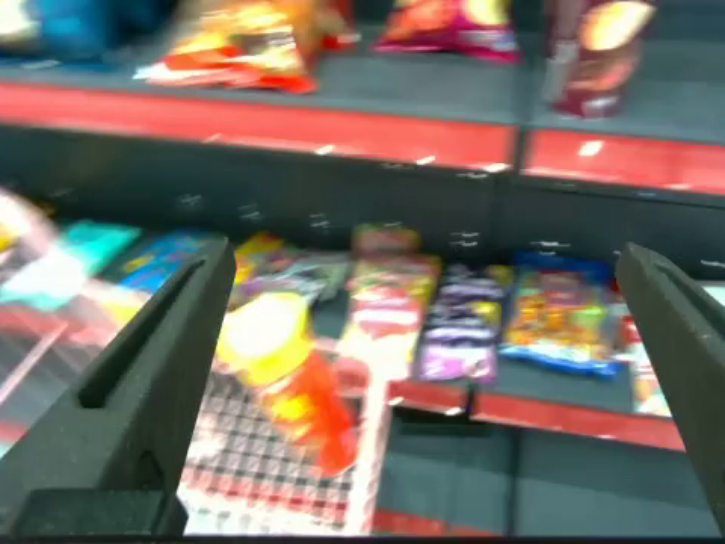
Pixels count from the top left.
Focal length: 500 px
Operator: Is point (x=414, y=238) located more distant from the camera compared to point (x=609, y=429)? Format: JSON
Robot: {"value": true}
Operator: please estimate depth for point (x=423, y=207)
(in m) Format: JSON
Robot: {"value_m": 0.876}
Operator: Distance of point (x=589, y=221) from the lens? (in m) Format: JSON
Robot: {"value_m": 0.810}
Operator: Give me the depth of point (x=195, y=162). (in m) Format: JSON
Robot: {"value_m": 0.929}
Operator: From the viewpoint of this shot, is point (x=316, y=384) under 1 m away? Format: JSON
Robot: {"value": true}
